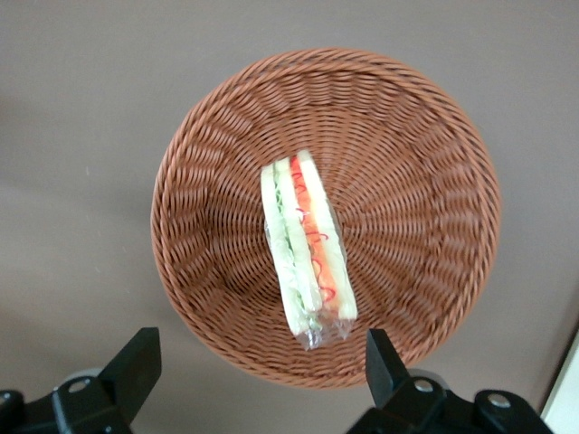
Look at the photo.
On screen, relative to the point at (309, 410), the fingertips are higher.
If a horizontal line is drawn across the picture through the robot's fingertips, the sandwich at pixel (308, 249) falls above it.
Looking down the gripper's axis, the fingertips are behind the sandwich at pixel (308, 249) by 91 mm.
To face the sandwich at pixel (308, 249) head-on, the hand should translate 24 mm right and 18 mm up.
